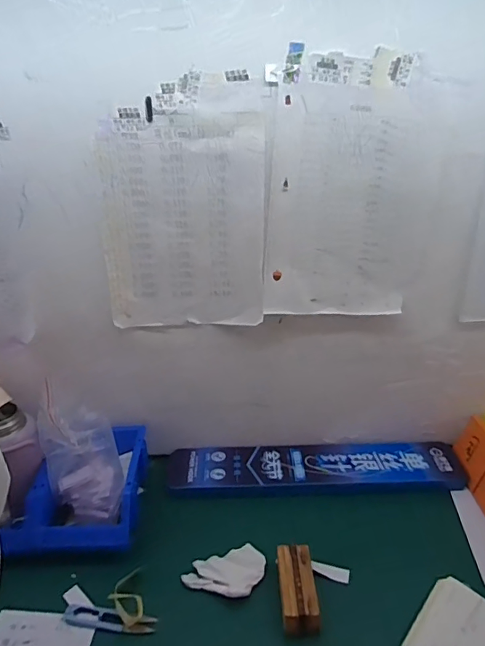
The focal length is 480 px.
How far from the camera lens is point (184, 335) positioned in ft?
2.22

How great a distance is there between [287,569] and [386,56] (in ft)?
2.00

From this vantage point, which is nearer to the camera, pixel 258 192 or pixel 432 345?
pixel 258 192

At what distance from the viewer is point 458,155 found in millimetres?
600

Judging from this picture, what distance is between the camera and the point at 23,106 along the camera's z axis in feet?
1.82

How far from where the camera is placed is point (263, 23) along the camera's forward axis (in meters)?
0.52

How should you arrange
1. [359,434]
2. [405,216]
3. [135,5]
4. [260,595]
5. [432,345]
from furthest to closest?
[359,434] > [432,345] > [405,216] > [260,595] > [135,5]

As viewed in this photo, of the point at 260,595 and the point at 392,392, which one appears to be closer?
the point at 260,595

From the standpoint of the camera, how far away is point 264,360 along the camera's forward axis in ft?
2.30

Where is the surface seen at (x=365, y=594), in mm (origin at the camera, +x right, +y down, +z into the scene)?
(147, 325, 568)

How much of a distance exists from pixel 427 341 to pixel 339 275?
0.18m

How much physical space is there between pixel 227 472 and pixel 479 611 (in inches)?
14.01

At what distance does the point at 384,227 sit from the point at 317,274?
4.28 inches

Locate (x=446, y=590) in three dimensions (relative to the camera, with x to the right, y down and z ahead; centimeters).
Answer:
(22.8, 29.9, 53.1)

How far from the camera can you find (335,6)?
516mm

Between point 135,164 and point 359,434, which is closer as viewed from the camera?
point 135,164

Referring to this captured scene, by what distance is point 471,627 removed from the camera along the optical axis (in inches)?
19.52

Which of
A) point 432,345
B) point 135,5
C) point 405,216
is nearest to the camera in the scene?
point 135,5

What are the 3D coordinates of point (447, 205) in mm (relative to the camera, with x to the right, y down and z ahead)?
(269, -155, 625)

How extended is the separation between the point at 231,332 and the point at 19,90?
39.2cm

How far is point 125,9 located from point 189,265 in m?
0.29

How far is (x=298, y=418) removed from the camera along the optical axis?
76.2 cm

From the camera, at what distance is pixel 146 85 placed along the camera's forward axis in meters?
0.54
